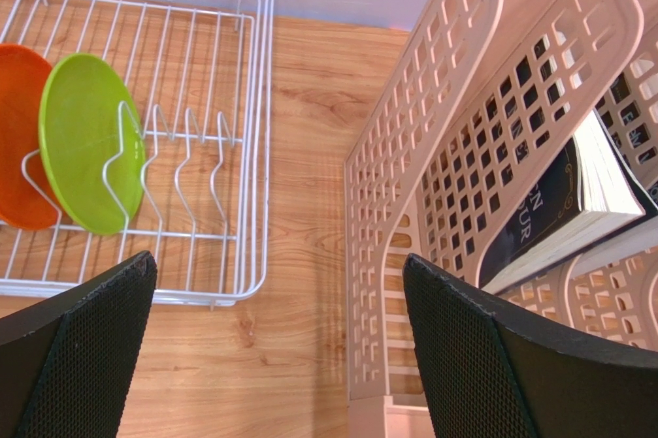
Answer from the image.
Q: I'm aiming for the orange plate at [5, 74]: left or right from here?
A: left
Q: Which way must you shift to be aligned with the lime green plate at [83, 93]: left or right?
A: left
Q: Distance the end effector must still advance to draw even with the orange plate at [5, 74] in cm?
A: 20.8
